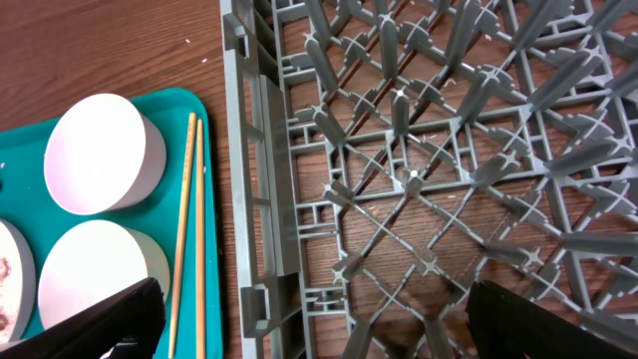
By how much, and which way, is the white bowl at (x=105, y=155) off to the side of the gripper? Round it.
Left by 9 in.

